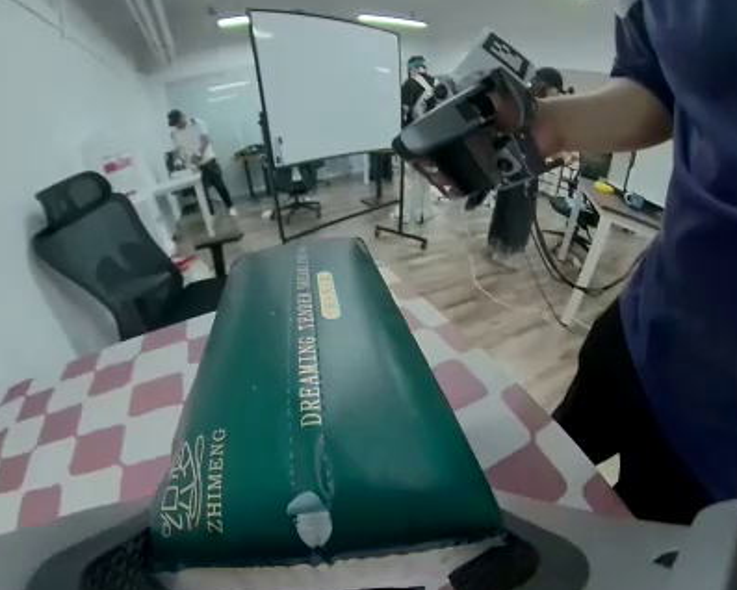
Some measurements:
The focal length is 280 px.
What is the distance between the camera and the packet at x=320, y=403 in mm? Leave out the unit.
Answer:
94
What is the distance between the camera and the spot at pixel x=351, y=333 in mm? Leave out the unit.
Answer:
121
What is the distance between the camera and the spot at pixel x=413, y=262 in mm? Leave out the unit.
Answer:
2300
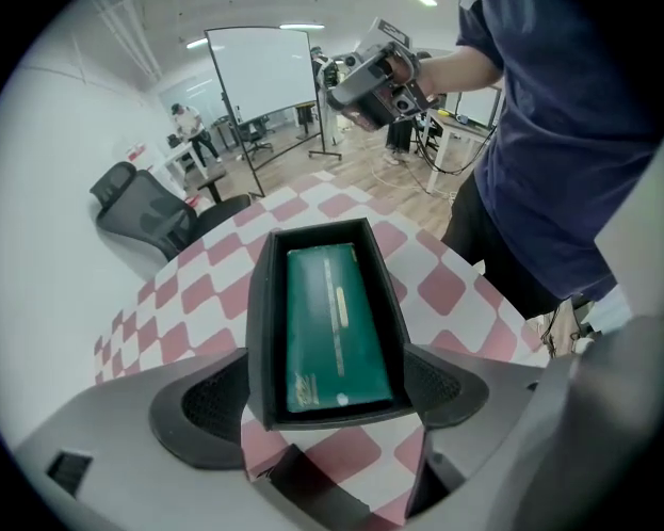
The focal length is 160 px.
What is the distance between the camera and the container at x=261, y=312 in mm? Leave out the unit.
Answer:
132
What is the distance between the camera and the packet at x=337, y=324 in mm? Leave out the unit.
Answer:
129
What is the distance between the camera and the spot at pixel x=442, y=295 in mm? Leave out the unit.
Answer:
221
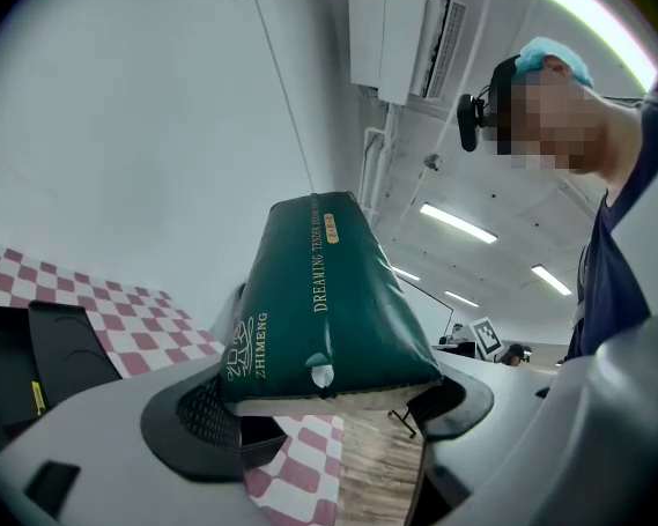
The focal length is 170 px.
What is the distance between the camera and the spot at pixel x=367, y=169 in mm? Leave out the unit.
Answer:
1983
What is the distance between the camera and the spot at pixel x=451, y=189 in mm? Leave out the unit.
Answer:
2484
What is the distance between the camera and the green packet at x=324, y=309 in mm? Leave out the unit.
Answer:
92
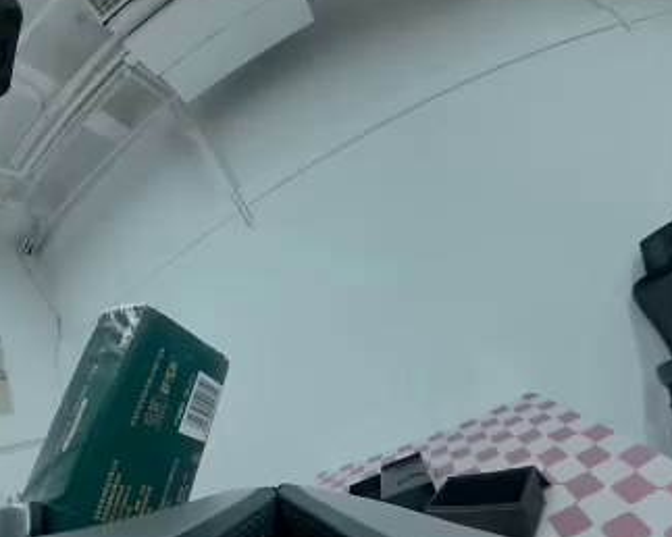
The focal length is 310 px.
What is the distance between the camera and the packet at x=125, y=406 in mm? Leave out the unit.
Answer:
143
What is the distance between the camera and the spot at pixel x=159, y=277 in mm? Leave out the unit.
Answer:
1667
What is the distance between the camera and the spot at pixel x=142, y=161 in mm? Leave out the unit.
Answer:
1913
